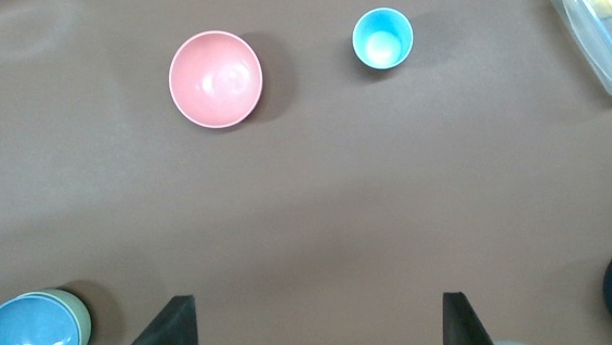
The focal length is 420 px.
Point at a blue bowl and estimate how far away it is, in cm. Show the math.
Pixel: (383, 35)
Edges: (352, 38), (413, 38)
Span in the image = 413 − 352 = 61 px
Physical span ≈ 8.2 cm
Distance = focal length × physical span ÷ span in the image = 420 × 8.2 ÷ 61 = 56.5 cm
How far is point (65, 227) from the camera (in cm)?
67.3
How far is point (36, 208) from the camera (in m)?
0.68
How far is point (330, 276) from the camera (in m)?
0.64
